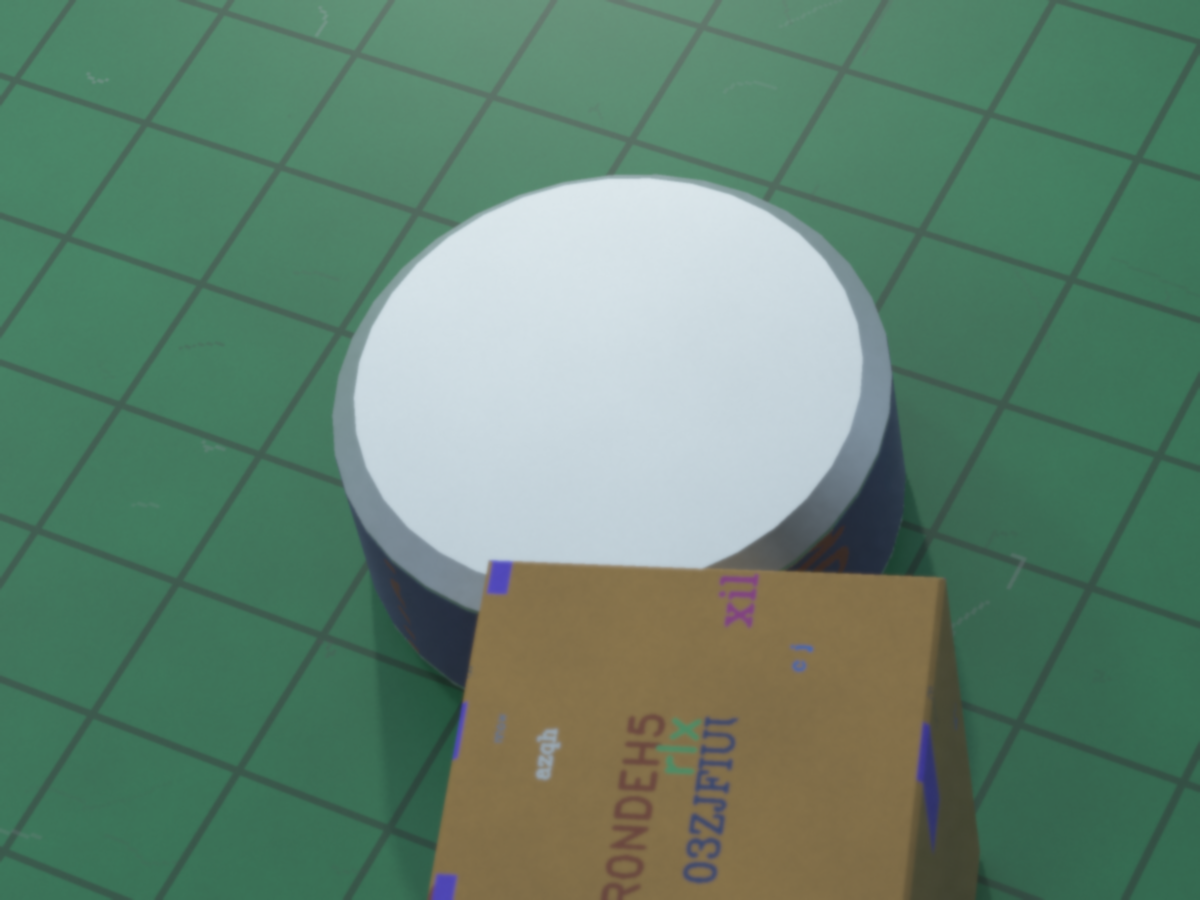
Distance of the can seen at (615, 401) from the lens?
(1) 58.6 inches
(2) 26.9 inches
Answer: (2)
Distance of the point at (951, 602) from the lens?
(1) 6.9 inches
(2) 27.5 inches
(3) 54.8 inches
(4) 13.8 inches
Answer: (2)
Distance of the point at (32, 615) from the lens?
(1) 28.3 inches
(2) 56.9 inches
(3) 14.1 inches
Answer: (1)
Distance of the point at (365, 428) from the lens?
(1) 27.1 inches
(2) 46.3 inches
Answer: (1)
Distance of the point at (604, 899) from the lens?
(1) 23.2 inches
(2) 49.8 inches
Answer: (1)
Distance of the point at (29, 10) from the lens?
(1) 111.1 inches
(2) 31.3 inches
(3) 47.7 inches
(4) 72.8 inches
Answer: (2)
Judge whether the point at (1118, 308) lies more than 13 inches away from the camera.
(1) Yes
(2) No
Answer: (1)
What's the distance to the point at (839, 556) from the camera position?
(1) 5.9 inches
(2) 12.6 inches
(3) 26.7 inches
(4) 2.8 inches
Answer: (3)
